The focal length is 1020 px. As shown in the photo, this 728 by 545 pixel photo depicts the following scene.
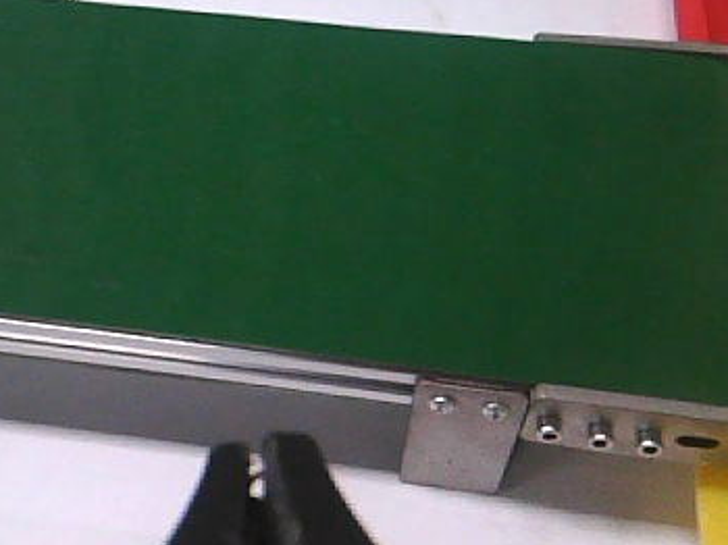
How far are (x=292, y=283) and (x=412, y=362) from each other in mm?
46

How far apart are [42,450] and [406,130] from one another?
0.173 metres

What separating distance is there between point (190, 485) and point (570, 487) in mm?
131

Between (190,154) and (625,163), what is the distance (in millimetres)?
148

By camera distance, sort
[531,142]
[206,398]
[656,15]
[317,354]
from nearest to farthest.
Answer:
[317,354] < [206,398] < [531,142] < [656,15]

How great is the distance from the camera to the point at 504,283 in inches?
12.86

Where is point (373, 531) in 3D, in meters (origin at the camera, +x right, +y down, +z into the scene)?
(0.003, 0.087, 0.350)

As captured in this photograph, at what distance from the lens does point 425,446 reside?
0.335 meters

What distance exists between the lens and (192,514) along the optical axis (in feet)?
0.306

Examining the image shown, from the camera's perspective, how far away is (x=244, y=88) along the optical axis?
14.56 inches

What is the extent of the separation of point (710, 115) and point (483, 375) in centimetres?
13.9

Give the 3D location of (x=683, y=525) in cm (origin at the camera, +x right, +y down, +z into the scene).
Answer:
(10.5, 8.3, 35.8)

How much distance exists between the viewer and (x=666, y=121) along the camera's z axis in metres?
0.372

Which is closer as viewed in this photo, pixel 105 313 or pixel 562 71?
pixel 105 313

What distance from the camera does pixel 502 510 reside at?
0.356 metres

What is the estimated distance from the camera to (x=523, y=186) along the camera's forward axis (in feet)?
1.151

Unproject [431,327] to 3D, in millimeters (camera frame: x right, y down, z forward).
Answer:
(20, 17, 315)

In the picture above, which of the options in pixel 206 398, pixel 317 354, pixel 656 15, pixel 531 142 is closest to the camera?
pixel 317 354

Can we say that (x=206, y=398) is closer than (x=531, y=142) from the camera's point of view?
Yes

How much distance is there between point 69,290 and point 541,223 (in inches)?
6.05

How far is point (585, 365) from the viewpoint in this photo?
0.311 metres

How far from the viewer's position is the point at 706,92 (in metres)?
0.381

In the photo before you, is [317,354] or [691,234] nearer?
[317,354]
